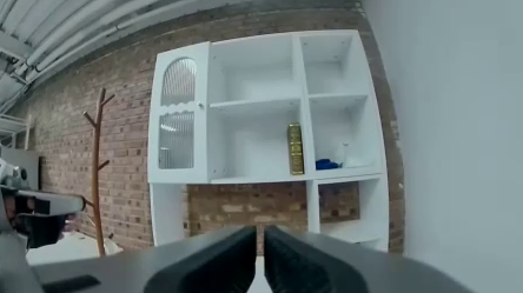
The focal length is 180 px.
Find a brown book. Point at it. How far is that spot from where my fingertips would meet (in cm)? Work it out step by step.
Where the fingertips would meet: at (246, 222), depth ≈ 10.7 cm
Brown book: at (296, 148), depth ≈ 74.3 cm
Forward = object depth - fingertip depth = 74.3 - 10.7 = 63.6 cm
Right of the fingertips ≈ 17.0 cm
Down from the fingertips ≈ -1.2 cm
Total distance = √(forward² + right² + down²) = √(63.6² + 17.0² + (-1.2)²) = 65.8 cm
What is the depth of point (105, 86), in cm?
126.1
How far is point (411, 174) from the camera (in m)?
0.797
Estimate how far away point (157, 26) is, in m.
1.277
